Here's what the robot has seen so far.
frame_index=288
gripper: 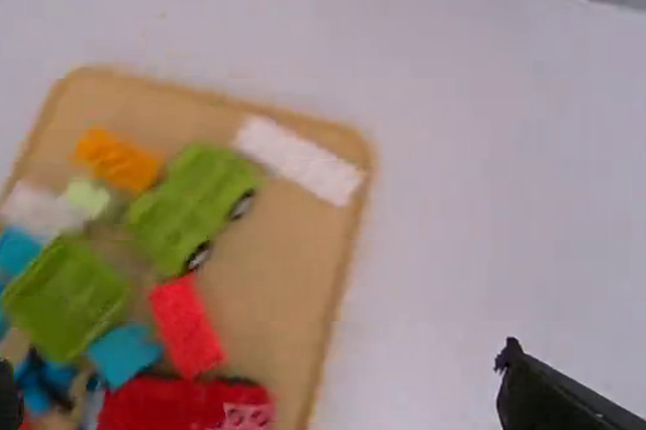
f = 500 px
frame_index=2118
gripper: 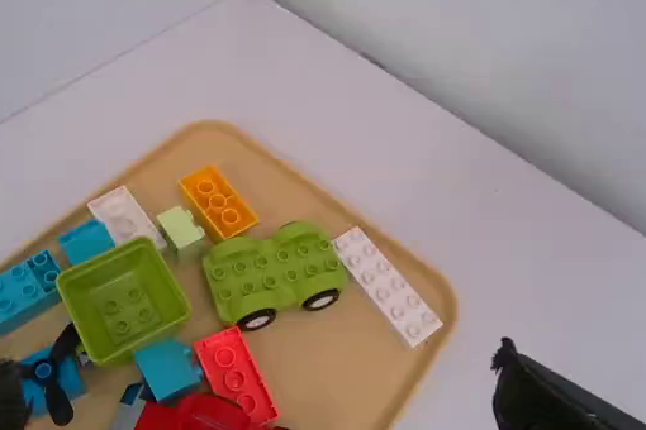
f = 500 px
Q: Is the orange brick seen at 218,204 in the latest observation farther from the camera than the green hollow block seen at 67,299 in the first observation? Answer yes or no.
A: Yes.
